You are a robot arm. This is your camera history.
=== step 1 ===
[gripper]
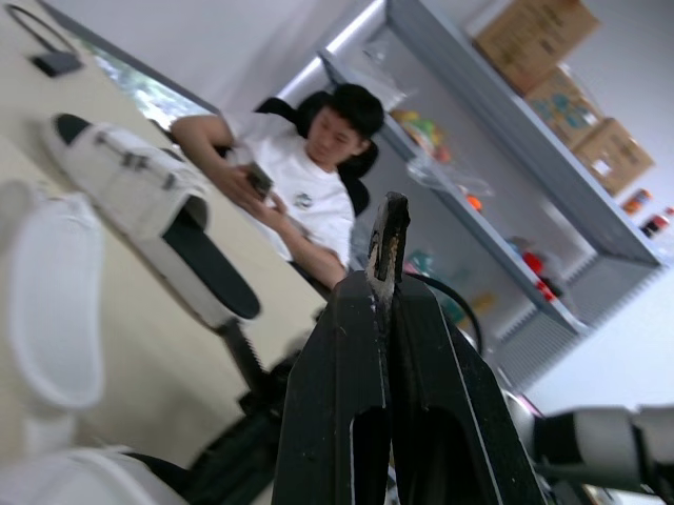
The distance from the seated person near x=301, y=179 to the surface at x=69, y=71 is 28.6 inches.
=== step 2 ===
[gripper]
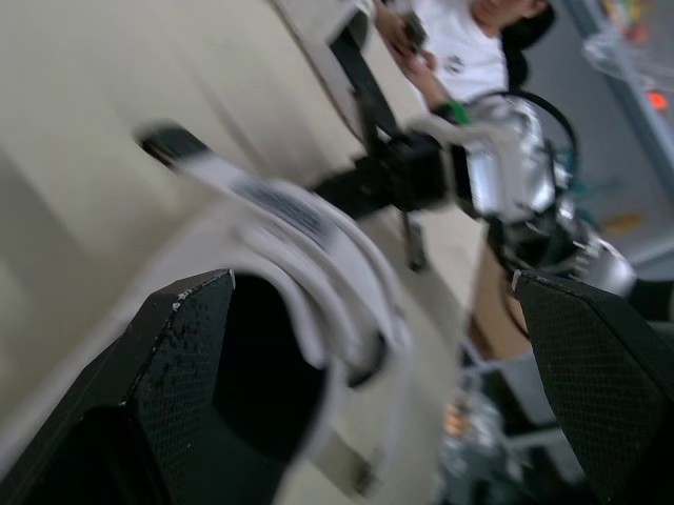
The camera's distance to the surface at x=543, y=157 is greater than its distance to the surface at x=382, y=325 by 4.9 inches.
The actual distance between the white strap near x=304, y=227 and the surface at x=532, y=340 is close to 3.2 inches.
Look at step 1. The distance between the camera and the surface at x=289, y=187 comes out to 46.3 inches.
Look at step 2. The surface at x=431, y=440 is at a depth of 11.4 inches.
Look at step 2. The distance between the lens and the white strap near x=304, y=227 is 5.7 inches.
